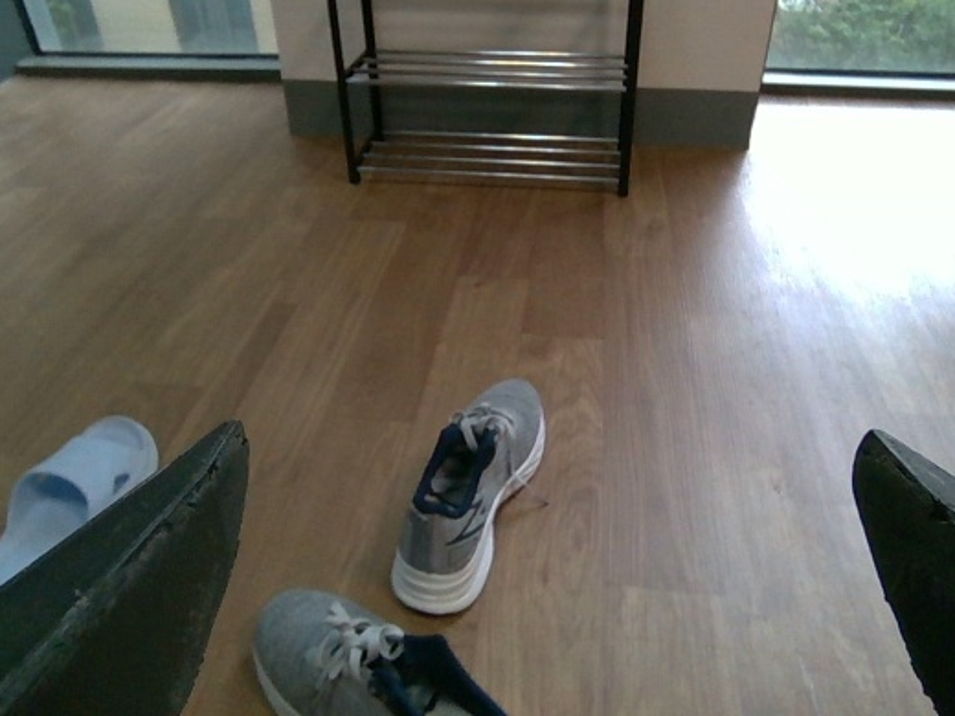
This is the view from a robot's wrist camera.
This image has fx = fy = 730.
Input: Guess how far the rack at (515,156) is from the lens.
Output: 145.2 centimetres.
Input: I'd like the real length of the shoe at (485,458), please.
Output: 23.2 centimetres.
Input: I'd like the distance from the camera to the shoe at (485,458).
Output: 62.4 centimetres.
